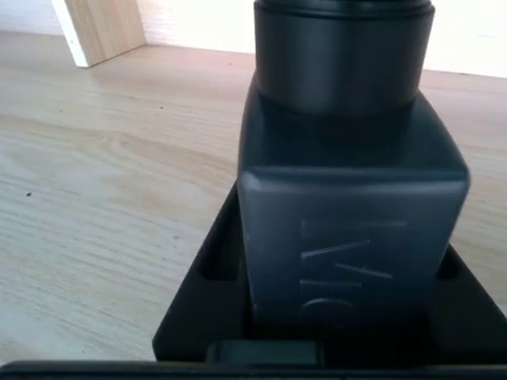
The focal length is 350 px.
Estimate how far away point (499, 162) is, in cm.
22.0
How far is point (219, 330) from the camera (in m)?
0.067
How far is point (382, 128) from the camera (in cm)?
6.3
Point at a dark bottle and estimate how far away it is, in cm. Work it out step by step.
Location: (353, 175)
Edge pixels: (239, 166), (465, 166)
Span in pixels = 465 − 239 = 226 px
Real span ≈ 3.7 cm
Depth = focal length × real span / span in pixels = 350 × 3.7 / 226 = 5.7 cm
